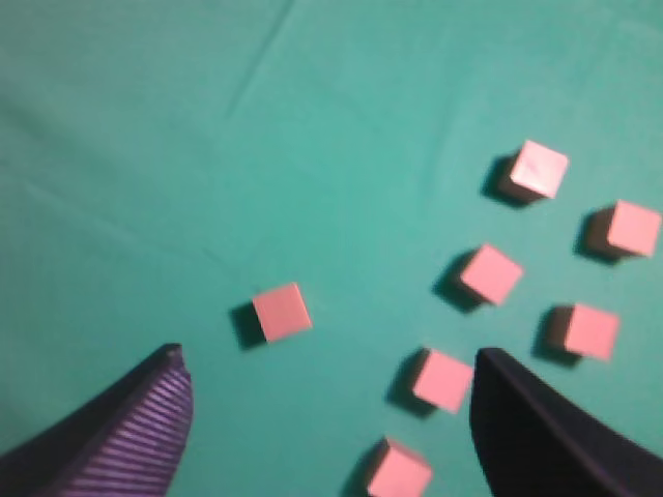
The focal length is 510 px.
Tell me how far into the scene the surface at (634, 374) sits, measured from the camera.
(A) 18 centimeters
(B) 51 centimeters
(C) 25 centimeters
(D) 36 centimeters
(D)
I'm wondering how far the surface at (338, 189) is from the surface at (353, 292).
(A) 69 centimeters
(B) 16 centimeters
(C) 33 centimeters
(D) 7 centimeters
(D)
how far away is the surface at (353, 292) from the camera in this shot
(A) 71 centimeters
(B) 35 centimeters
(B)
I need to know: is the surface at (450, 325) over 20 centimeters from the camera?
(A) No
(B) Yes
(B)
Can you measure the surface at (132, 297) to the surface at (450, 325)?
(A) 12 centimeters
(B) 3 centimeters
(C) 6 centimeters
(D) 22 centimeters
(D)
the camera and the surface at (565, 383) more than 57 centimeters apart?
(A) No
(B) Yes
(A)
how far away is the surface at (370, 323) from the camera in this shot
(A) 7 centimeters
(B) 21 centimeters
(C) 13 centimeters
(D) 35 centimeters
(D)
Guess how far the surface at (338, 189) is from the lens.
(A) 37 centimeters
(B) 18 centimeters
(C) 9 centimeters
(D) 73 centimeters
(A)
